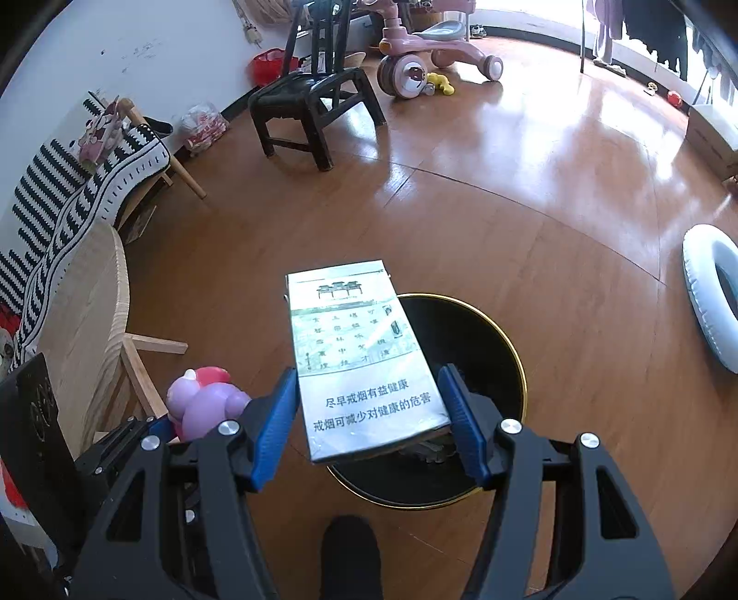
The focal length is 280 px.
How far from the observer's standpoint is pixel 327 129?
1034 mm

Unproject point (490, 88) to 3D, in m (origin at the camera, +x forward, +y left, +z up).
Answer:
(0.975, -0.572, 1.022)

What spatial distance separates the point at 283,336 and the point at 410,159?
0.654m

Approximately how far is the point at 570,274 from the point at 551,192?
276 millimetres

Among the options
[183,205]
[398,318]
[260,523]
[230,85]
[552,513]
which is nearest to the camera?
[398,318]

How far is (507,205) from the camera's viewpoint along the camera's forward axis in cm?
66.2

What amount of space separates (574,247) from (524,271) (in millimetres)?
177

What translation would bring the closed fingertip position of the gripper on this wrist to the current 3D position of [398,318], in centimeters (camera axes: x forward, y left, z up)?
(0.1, -1.2, 2.9)

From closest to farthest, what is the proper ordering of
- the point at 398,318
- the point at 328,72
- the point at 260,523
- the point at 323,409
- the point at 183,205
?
the point at 323,409, the point at 398,318, the point at 260,523, the point at 328,72, the point at 183,205

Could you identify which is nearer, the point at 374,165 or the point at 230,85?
the point at 374,165

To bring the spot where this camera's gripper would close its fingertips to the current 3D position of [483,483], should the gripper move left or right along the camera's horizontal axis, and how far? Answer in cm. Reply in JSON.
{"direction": "right", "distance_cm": 3.0}

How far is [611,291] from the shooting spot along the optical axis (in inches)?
19.50

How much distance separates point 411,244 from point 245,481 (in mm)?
656

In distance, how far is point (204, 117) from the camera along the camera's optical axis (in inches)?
49.91

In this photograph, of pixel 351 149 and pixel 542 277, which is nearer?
pixel 542 277

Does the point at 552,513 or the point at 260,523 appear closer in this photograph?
the point at 552,513

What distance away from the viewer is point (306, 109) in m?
0.700

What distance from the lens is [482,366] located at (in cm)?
34.1

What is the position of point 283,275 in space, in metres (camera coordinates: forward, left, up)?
(0.732, 0.232, 0.072)

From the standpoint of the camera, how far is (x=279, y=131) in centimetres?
114.8

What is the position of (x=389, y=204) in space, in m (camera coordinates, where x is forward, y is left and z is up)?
(0.751, -0.051, 0.269)

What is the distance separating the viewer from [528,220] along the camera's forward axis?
62.8 centimetres

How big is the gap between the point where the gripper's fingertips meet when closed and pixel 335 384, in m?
0.026

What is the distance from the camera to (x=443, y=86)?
96.5 cm

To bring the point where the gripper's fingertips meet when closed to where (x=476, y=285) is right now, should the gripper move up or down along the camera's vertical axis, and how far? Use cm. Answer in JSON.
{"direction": "up", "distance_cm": 7.4}

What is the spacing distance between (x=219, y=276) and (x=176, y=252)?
1.194ft

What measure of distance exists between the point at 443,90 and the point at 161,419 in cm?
140.9
